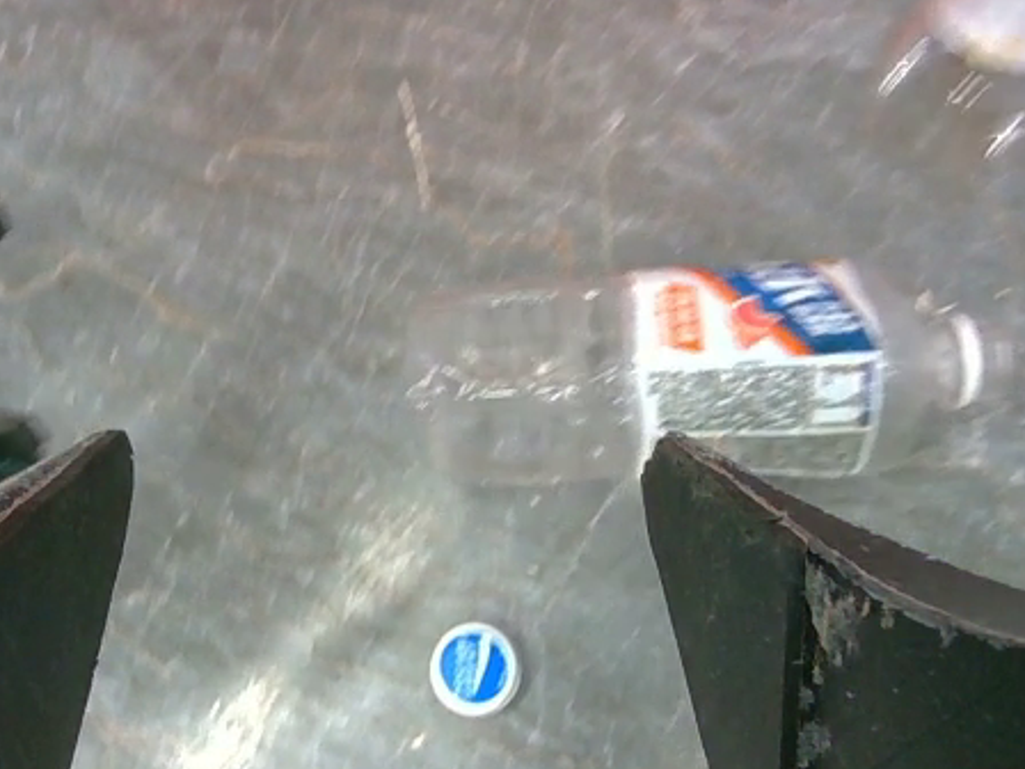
If I put my fingers on the right side of the bottle located at column 797, row 367, from the camera's view, are they between the bottle located at column 797, row 367 and the blue-and-white cap located at column 477, row 664?
no
If you had to point to where the bottle located at column 797, row 367 is, would you point left or right of centre?
right
